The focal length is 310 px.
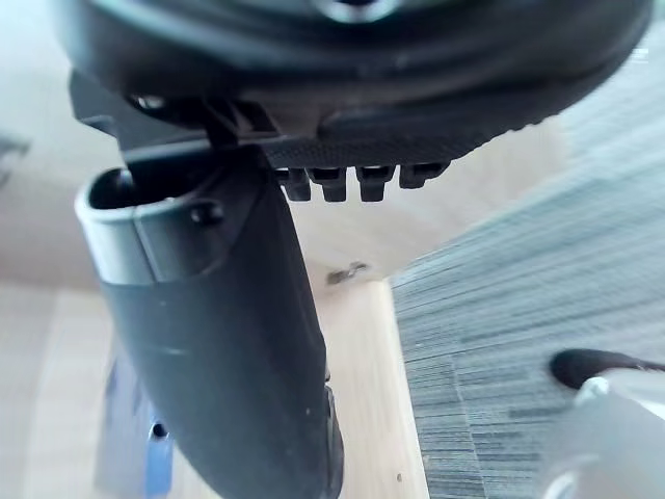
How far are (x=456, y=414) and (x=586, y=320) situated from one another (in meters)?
0.291

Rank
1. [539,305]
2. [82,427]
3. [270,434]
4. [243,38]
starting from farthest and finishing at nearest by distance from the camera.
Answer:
[539,305], [82,427], [270,434], [243,38]

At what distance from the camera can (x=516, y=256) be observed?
2.031ft

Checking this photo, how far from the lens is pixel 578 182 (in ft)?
1.910

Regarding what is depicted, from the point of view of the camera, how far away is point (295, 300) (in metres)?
0.067

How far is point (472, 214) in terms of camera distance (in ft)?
2.030

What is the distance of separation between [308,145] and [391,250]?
607mm

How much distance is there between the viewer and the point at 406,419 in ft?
2.180

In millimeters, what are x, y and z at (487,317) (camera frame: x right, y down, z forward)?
(297, 128, 627)

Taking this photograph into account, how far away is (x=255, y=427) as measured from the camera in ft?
0.201

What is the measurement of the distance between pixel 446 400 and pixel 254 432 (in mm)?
679

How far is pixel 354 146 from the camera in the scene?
63 mm

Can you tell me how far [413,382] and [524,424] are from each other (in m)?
0.219

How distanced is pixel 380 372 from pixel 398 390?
0.175 ft

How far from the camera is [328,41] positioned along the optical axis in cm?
3.9

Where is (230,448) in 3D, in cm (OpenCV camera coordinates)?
(-2.2, 3.9, 6.2)

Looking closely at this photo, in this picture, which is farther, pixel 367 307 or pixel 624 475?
pixel 367 307

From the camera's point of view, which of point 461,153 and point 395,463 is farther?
point 395,463

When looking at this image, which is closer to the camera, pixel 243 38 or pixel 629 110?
pixel 243 38

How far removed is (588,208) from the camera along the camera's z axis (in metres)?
0.562

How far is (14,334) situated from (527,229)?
88.5 cm

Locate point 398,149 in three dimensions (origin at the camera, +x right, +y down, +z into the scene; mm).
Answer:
(13, -22, 67)

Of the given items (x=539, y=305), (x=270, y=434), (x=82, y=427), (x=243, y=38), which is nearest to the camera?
(x=243, y=38)
